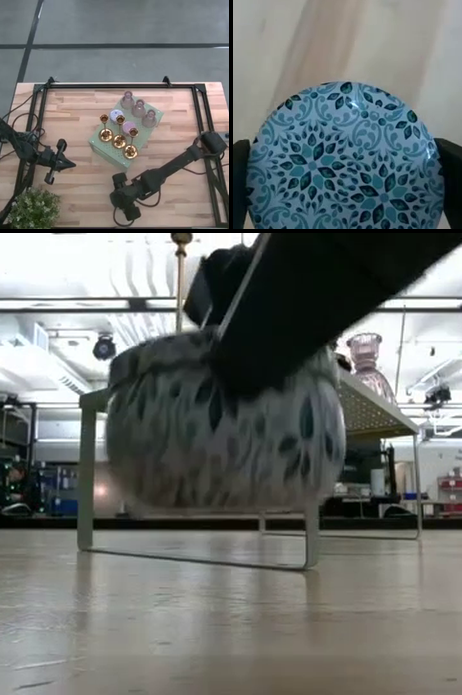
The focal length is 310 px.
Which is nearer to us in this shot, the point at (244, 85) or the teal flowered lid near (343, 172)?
The teal flowered lid near (343, 172).
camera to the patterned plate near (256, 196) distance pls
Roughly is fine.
9 centimeters.
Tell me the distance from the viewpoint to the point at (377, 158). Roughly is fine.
9 centimeters.
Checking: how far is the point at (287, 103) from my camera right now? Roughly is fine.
10 centimeters.
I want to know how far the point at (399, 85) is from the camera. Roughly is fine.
17 centimeters.
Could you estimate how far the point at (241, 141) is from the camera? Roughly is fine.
10 centimeters.
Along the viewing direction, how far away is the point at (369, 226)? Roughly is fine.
9 centimeters.
